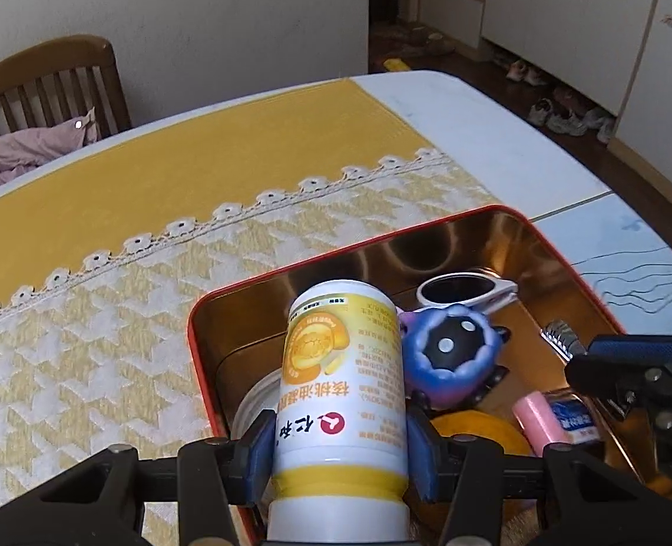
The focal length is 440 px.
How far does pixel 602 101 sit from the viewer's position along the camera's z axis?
5.449 feet

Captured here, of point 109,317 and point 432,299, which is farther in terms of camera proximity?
point 109,317

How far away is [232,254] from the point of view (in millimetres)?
295

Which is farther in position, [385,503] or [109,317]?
[109,317]

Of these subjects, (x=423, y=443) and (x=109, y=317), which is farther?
(x=109, y=317)

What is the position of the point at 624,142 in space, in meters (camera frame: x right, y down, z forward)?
(1.295, -0.626, 1.632)

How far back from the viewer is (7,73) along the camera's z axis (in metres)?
0.72

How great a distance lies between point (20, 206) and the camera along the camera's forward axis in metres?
0.35

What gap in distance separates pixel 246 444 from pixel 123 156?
1.214 ft

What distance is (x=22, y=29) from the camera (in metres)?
0.70

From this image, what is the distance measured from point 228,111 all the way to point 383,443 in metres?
0.40

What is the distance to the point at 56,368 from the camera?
0.24 metres

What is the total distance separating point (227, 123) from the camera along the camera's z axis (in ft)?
1.35

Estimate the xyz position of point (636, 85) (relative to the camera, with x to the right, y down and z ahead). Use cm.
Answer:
(127.2, -84.1, 144.6)

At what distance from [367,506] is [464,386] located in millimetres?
86

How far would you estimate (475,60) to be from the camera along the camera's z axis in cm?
232.9

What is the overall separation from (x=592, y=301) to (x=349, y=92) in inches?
13.68
